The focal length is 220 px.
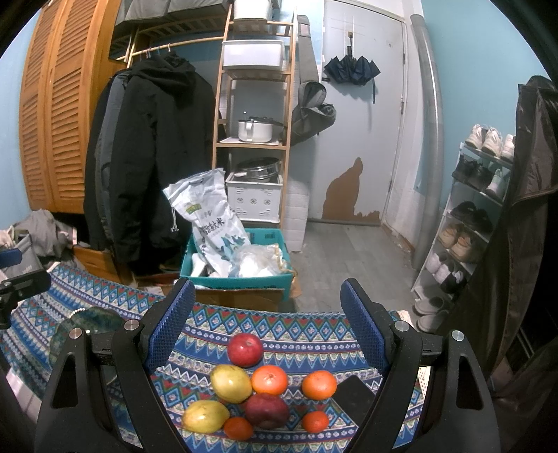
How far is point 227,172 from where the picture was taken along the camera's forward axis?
41.63 inches

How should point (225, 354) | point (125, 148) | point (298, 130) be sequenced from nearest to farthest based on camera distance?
point (225, 354) < point (125, 148) < point (298, 130)

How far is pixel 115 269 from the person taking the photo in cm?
82.7

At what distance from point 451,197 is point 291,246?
995 mm

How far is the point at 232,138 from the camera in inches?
35.91

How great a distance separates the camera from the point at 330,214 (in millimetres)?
1805

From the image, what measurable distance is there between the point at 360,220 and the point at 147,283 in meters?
1.679

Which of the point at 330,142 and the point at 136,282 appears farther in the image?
the point at 330,142

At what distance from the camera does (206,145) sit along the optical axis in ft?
2.718

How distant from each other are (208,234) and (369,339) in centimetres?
62.1

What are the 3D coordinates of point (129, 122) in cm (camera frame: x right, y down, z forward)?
(-48.3, -34.0, 52.2)

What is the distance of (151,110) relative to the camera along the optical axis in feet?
1.840

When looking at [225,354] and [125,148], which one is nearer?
[225,354]

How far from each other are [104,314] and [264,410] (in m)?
0.420

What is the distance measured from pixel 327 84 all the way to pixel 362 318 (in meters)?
1.661

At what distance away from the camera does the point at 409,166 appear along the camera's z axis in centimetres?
147.2

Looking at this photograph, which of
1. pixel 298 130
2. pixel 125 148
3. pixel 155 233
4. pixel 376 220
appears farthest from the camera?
pixel 376 220

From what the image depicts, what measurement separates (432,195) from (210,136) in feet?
4.438

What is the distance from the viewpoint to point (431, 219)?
1.170 m

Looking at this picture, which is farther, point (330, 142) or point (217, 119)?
point (330, 142)

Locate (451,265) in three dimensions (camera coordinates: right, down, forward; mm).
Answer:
(867, 196, 820)

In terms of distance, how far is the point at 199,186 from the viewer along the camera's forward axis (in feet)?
2.198

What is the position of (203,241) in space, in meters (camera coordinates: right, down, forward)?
(-0.244, 0.050, 0.677)
